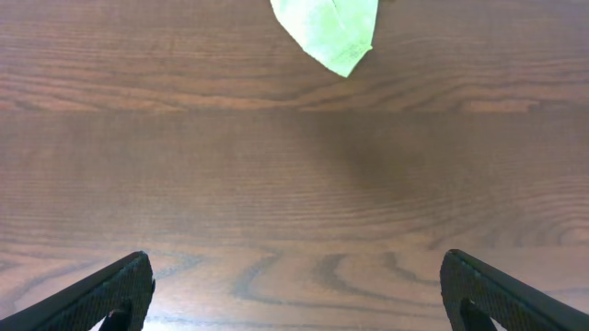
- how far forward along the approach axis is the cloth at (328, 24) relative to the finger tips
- about 0.374 metres
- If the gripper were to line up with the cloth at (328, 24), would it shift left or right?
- right
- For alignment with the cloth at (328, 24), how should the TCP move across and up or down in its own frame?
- right: 0.047 metres; up: 0.077 metres
